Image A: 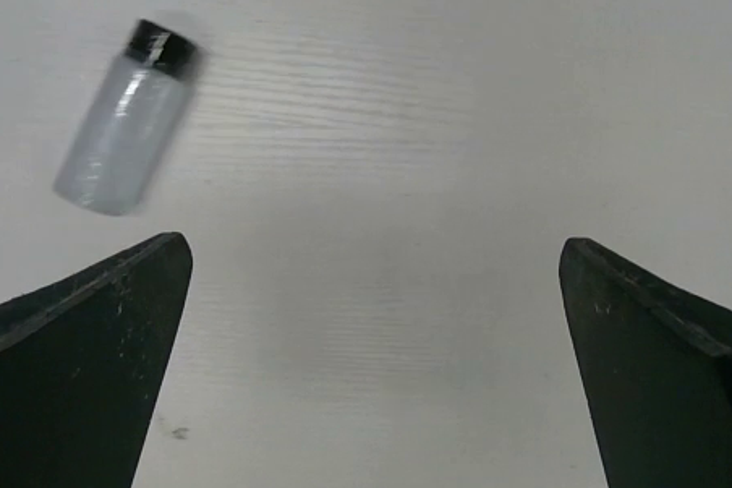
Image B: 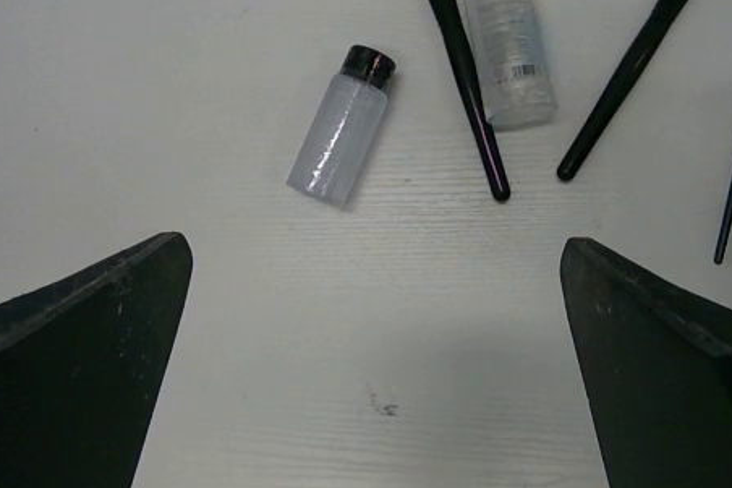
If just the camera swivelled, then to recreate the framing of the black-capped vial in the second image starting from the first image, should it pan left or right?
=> left
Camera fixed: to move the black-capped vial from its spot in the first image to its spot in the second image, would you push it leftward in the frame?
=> no
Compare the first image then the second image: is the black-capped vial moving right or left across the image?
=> right
